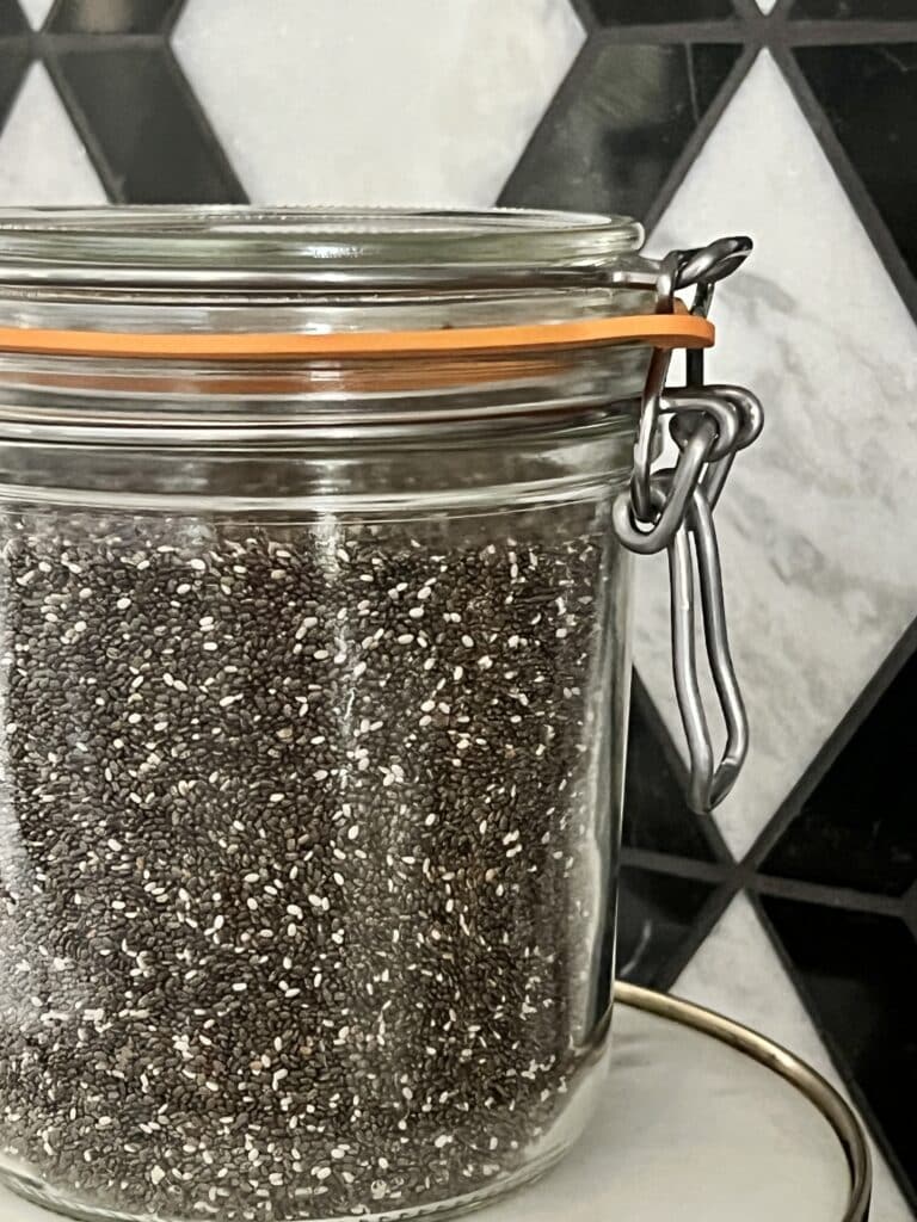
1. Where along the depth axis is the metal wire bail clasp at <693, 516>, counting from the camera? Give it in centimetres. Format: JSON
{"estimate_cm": 32.6}
